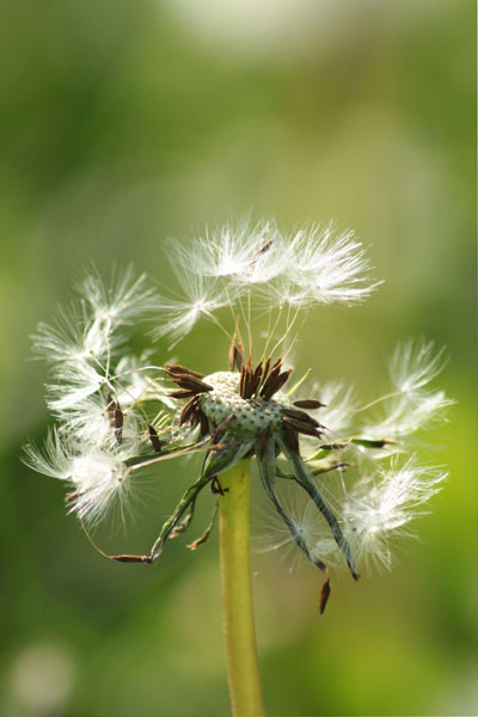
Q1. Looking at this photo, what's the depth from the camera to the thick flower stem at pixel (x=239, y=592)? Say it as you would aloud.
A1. twelve centimetres

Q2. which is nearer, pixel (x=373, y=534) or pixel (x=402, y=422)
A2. pixel (x=373, y=534)

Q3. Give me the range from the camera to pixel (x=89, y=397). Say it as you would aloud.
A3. fourteen centimetres

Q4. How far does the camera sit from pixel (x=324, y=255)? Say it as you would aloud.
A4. thirteen centimetres

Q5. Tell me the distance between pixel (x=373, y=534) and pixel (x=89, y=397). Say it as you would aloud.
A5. three centimetres

